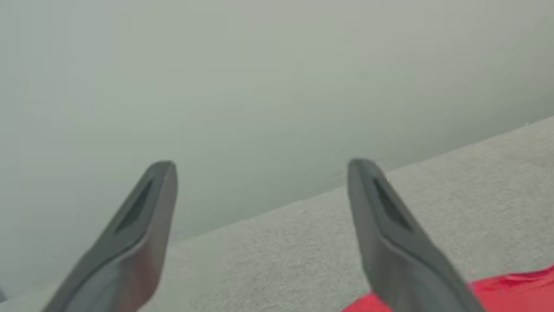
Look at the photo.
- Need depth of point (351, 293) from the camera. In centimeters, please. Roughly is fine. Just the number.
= 29
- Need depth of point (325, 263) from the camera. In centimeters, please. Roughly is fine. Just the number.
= 32
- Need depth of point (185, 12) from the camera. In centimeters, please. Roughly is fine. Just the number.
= 46
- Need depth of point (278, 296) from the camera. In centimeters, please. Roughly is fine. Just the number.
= 30
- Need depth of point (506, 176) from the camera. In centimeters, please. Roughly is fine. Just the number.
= 38
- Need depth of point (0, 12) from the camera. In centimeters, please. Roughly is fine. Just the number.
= 41
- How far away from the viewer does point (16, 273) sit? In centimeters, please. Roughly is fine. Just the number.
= 57
